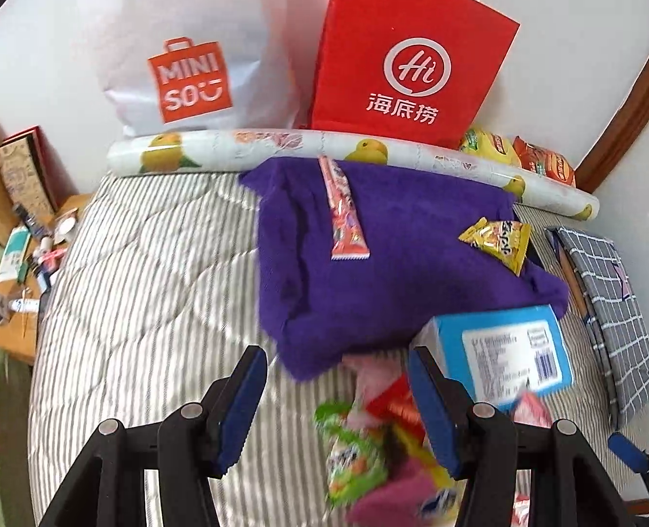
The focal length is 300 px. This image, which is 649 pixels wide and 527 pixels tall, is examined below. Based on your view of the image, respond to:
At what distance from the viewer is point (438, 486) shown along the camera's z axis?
0.135m

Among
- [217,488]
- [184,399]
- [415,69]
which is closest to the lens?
[217,488]

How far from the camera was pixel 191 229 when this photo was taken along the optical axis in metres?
0.296

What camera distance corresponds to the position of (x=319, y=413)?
0.198m

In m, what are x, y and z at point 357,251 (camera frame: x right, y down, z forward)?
(0.033, -0.012, 0.302)

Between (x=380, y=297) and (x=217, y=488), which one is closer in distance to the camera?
(x=217, y=488)

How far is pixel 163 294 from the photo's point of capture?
0.828ft

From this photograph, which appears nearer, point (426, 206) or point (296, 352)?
point (296, 352)

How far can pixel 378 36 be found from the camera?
0.862ft

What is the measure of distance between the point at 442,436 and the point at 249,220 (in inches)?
11.36

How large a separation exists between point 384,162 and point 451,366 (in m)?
0.252

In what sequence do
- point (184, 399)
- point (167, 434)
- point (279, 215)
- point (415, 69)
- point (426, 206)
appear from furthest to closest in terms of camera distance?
point (426, 206) → point (415, 69) → point (279, 215) → point (184, 399) → point (167, 434)

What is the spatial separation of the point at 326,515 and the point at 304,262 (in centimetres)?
22.7

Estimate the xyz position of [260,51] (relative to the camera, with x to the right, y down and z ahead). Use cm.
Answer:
(-6.9, -22.2, 25.2)

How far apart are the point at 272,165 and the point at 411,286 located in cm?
19.6

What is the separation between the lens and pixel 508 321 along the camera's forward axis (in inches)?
8.81

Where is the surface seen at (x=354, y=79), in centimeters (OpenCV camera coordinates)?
(3.4, -22.5, 31.4)

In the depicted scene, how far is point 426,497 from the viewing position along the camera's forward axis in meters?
0.131

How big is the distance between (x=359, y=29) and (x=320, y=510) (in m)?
0.454

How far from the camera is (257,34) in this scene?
23.2 centimetres

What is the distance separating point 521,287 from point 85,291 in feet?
1.633

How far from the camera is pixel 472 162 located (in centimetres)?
36.4

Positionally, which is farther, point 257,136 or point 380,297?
point 257,136
